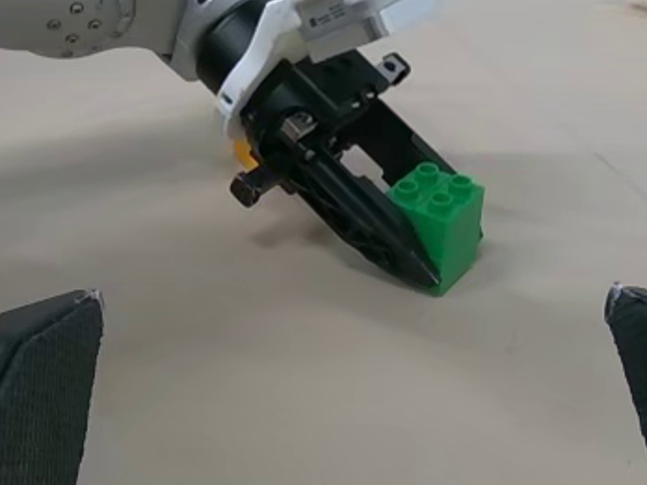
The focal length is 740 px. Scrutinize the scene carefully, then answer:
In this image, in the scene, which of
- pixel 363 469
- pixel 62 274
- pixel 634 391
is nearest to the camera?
pixel 634 391

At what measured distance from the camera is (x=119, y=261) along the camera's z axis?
12.21 inches

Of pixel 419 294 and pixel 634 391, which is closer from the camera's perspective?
pixel 634 391

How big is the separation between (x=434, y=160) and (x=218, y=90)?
0.099 meters

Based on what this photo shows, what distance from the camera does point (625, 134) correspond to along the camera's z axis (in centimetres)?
42.1

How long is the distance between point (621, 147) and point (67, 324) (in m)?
0.381

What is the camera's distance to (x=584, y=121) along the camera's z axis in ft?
1.423

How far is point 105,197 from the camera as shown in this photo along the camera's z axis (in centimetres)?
35.0

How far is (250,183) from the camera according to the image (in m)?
0.298

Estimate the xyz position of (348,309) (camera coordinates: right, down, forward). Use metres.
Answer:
(0.009, 0.026, 0.289)

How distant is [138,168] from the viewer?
0.373 m

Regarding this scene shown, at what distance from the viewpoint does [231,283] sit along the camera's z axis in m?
0.300

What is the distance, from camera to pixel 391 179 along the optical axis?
33.0 centimetres

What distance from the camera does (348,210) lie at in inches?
11.34

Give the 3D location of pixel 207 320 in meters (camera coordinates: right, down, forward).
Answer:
(-0.045, 0.030, 0.281)

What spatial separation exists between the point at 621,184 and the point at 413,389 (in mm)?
186

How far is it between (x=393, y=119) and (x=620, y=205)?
0.123 m

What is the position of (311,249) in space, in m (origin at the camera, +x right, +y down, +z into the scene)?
(-0.006, 0.003, 0.321)

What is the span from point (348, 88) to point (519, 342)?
0.390 feet

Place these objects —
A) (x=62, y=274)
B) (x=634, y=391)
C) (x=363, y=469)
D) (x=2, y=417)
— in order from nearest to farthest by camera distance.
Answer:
(x=2, y=417), (x=634, y=391), (x=363, y=469), (x=62, y=274)

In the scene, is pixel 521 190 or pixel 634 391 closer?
pixel 634 391

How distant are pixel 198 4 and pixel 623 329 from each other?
0.248 meters
